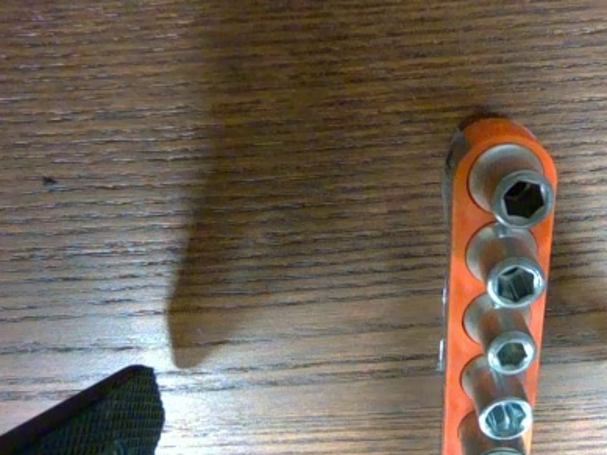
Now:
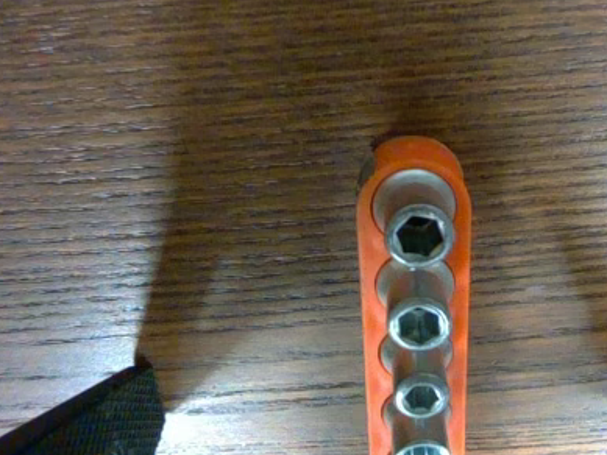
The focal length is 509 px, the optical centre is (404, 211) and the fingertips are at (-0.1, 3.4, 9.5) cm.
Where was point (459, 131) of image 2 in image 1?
[538, 114]
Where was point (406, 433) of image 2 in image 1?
[489, 393]
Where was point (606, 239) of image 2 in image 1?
out of view
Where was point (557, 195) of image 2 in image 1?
out of view
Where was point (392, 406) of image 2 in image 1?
[475, 366]
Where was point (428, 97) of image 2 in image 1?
[512, 82]
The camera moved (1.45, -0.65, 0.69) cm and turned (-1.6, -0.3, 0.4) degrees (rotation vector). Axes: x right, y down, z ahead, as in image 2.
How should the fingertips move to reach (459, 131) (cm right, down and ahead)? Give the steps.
In image 1: (538, 114)
Lens distortion: small
Without the rotation = (538, 114) rotated by (1.6, 0.3, -0.4) degrees = (541, 98)
Parallax in x = 541 − 459 = 82 px
Pixels from centre = 541 − 404 = 137 px
Depth = (focal length × move right − pixels from centre × move ahead) ÷ parallax = (509 × 1.45 − 137 × 0.69) ÷ 82 = (738.05 − 94.53) ÷ 82 = 643.52 ÷ 82 = 7.8 cm
Right of the camera = (x − centre x) × depth ÷ focal length = (459 − 404) × 7.8 ÷ 509 = 0.8 cm
Down from the camera = (y − centre y) × depth ÷ focal length = (131 − 211) × 7.8 ÷ 509 = -1.2 cm
From the fingertips = (right, down, depth) − fingertips = (0.8, -1.2, 7.8) − (-0.1, 3.4, 9.5) = (0.9, -4.6, -1.7) cm
Would closing now pinch that exact spot? no
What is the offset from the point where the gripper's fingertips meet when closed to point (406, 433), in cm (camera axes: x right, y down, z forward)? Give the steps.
In image 1: (489, 393)
Lens distortion: small
Without the rotation = (489, 393) rotated by (1.6, 0.3, -0.4) degrees = (492, 377)
Parallax in x = 492 − 406 = 86 px
Pixels from centre = 492 − 404 = 88 px
Depth = (focal length × move right − pixels from centre × move ahead) ÷ parallax = (509 × 1.45 − 88 × 0.69) ÷ 86 = (738.05 − 60.72) ÷ 86 = 677.33 ÷ 86 = 7.9 cm
Right of the camera = (x − centre x) × depth ÷ focal length = (406 − 404) × 7.9 ÷ 509 = 0.0 cm
Down from the camera = (y − centre y) × depth ÷ focal length = (433 − 211) × 7.9 ÷ 509 = 3.4 cm
From the fingertips = (right, down, depth) − fingertips = (0.0, 3.4, 7.9) − (-0.1, 3.4, 9.5) = (0.1, 0.0, -1.6) cm
Would closing now pinch that exact spot? yes
